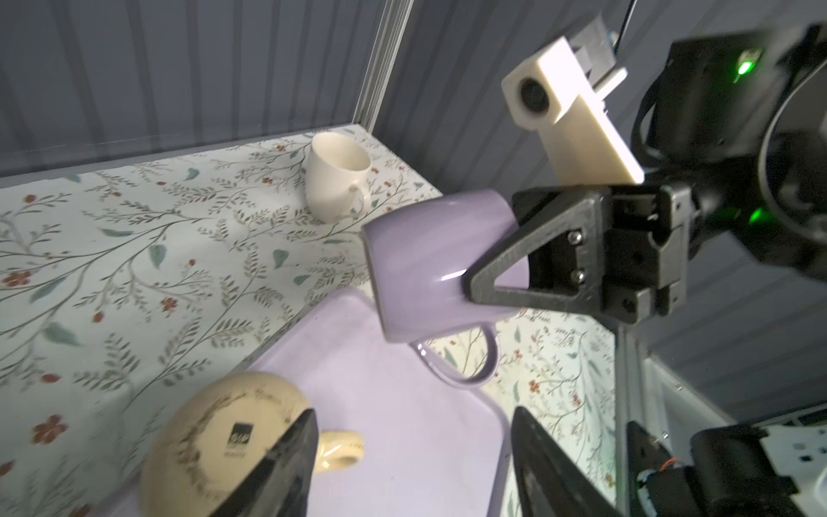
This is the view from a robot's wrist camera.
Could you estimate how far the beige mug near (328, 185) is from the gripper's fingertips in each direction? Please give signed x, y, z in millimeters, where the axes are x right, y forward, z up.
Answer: [-110, 285, 140]
